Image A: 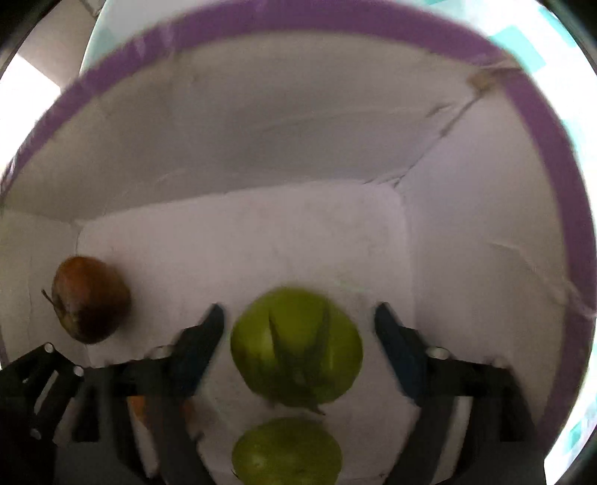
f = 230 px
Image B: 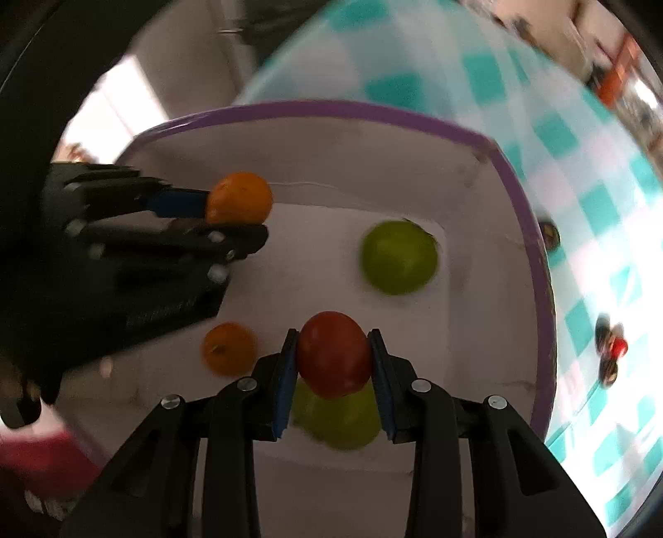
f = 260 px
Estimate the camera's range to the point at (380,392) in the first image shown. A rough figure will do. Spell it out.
Fourteen centimetres
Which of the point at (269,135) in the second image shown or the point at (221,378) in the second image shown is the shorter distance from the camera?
The point at (269,135) in the second image shown
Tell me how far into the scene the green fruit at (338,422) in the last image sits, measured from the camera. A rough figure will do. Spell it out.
Thirteen centimetres
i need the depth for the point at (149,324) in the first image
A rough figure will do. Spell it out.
Fifteen centimetres
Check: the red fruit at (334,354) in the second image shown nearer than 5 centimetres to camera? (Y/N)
N
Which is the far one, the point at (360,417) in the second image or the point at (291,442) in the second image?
The point at (291,442) in the second image
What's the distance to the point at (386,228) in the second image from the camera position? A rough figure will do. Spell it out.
Eighteen centimetres
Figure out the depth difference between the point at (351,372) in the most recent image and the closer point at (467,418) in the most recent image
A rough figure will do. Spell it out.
Three centimetres
